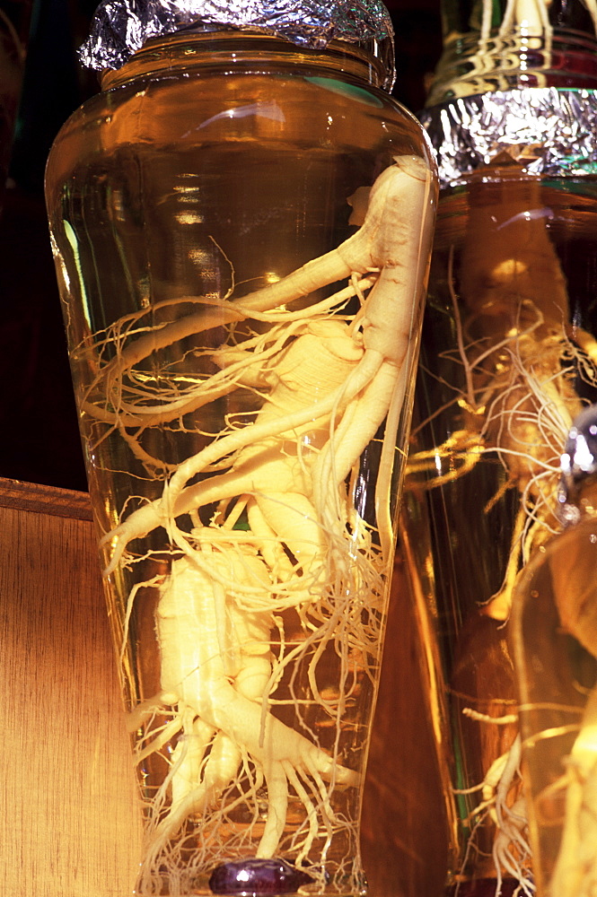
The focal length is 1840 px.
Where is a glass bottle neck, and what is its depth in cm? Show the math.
Position in the image: (247, 58)
Edges: (104, 72), (390, 61)
Apparent span = √((390 − 104)² + (72 − 61)²) = 286 px
Actual span ≈ 10.3 cm
Depth = focal length × actual span / apparent span = 1840 × 10.3 / 286 = 66.3 cm
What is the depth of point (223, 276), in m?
0.630
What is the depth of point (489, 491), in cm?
71.6
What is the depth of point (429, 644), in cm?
73.0
